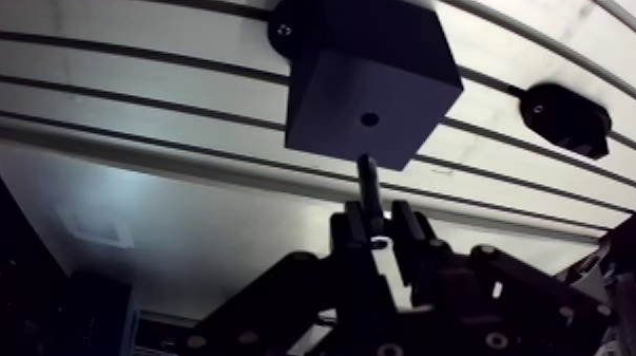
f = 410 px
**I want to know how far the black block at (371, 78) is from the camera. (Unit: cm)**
18.6cm.

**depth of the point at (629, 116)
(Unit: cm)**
28.8cm.

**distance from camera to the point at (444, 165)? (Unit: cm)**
36.0cm.

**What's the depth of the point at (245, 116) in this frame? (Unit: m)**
0.318m.

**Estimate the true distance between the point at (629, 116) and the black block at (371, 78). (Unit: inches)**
11.1in.

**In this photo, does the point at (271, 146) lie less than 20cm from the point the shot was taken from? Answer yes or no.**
No.

